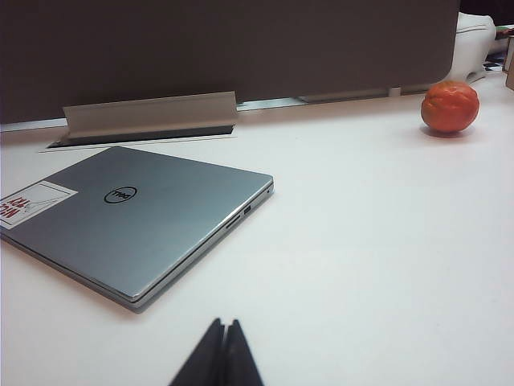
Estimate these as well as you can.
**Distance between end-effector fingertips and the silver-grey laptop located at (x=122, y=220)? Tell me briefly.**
The distance separating the silver-grey laptop located at (x=122, y=220) from the fingertips is 34.2 centimeters.

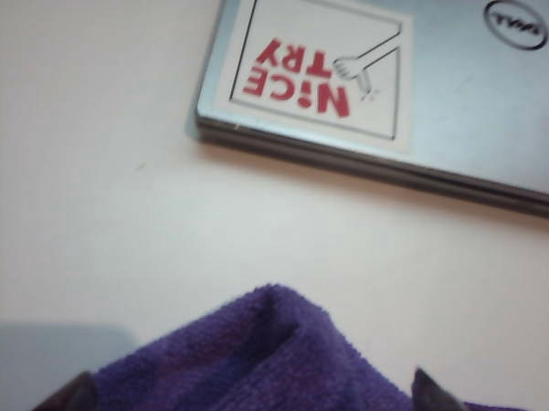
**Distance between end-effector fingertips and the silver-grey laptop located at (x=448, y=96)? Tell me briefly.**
The distance separating the silver-grey laptop located at (x=448, y=96) from the fingertips is 17.4 centimeters.

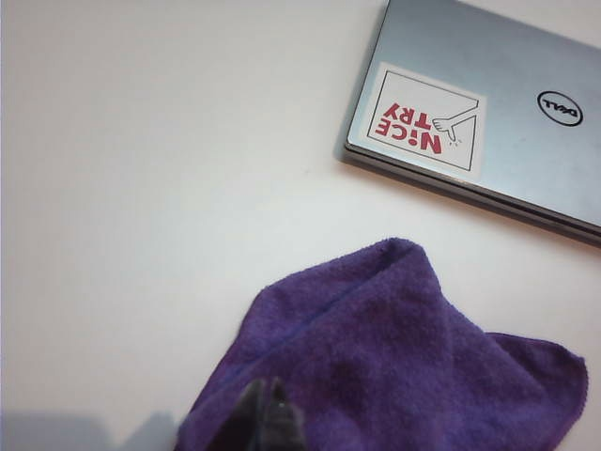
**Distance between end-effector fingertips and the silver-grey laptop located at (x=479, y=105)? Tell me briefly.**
The distance separating the silver-grey laptop located at (x=479, y=105) from the fingertips is 31.3 centimeters.

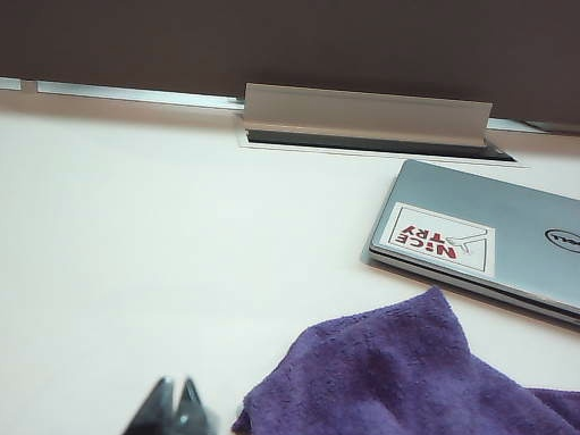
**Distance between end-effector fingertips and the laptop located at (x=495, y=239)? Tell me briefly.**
The distance separating the laptop located at (x=495, y=239) from the fingertips is 44.6 centimeters.

